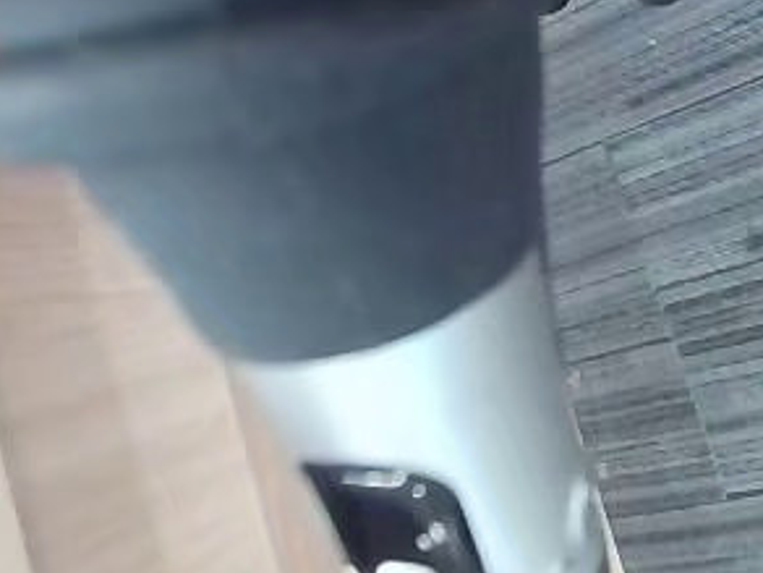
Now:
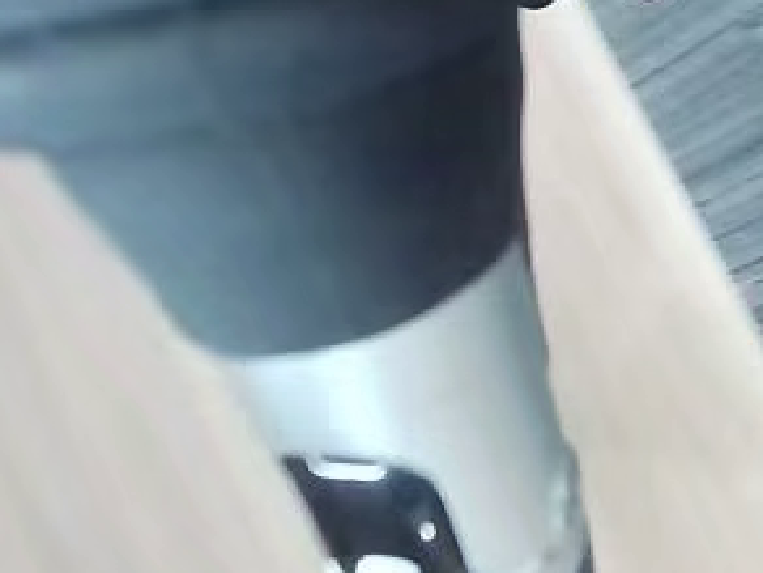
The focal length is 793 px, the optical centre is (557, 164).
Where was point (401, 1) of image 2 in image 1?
on the gripper
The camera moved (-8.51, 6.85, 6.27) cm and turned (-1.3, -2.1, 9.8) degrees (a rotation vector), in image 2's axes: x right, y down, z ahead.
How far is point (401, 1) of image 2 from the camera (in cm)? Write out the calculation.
Match in image 1: it moves with the camera, so can't triangulate
Depth by eye ≈ 4.9 cm
